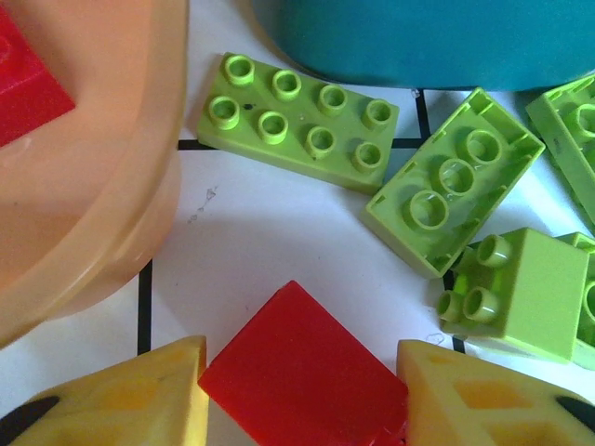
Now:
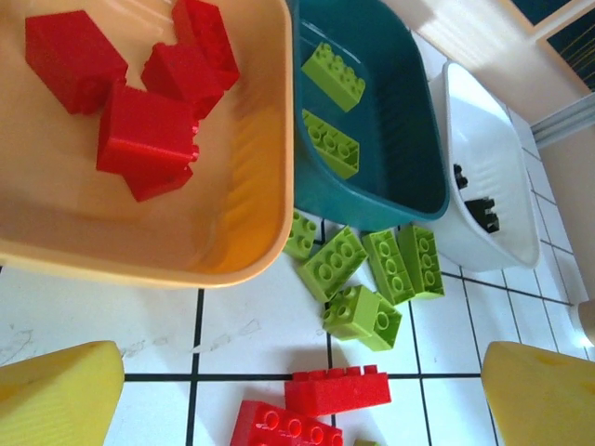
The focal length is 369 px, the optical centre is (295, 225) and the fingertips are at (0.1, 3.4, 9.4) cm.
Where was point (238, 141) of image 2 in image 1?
out of view
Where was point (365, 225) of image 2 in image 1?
[530, 75]
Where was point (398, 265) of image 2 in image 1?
out of view
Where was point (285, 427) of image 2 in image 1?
out of view
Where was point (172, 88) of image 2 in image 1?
out of view
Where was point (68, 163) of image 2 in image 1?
out of view
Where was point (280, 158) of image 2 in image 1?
out of view
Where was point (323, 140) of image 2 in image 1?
out of view
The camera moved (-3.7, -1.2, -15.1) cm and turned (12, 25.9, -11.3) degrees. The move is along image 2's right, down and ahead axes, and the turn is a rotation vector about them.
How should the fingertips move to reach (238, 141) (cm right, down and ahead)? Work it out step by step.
Match in image 1: out of view, so can't triangulate
Estimated depth ≈ 26.5 cm
Right of the camera = (x - centre x) * depth / focal length = (238 - 295) * 26.5 / 369 = -4.1 cm
Down from the camera = (y - centre y) * depth / focal length = (141 - 225) * 26.5 / 369 = -6.0 cm
Offset = (right, down, depth) - fingertips = (-4.1, -6.0, 26.5) - (0.1, 3.4, 9.4) = (-4.2, -9.4, 17.1) cm
Between the fingers? no
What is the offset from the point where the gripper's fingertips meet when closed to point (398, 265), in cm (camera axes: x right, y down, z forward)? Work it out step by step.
Match in image 1: out of view, so can't triangulate
Estimated depth ≈ 32.9 cm
Right of the camera = (x - centre x) * depth / focal length = (398 - 295) * 32.9 / 369 = 9.2 cm
Down from the camera = (y - centre y) * depth / focal length = (265 - 225) * 32.9 / 369 = 3.6 cm
Offset = (right, down, depth) - fingertips = (9.2, 3.6, 32.9) - (0.1, 3.4, 9.4) = (9.1, 0.2, 23.5) cm
Between the fingers? no
